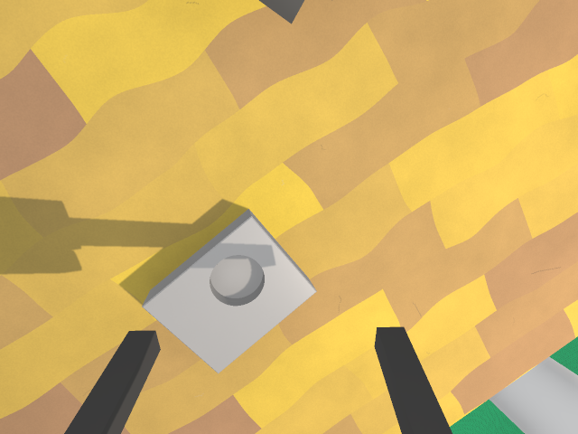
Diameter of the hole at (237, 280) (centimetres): 2.6 cm
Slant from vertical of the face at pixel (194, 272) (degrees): 89°
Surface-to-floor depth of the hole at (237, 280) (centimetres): 0.8 cm
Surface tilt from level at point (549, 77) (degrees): 0°
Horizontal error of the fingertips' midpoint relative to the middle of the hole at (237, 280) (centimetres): 1.0 cm
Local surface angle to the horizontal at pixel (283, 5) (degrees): 90°
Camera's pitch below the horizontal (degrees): 73°
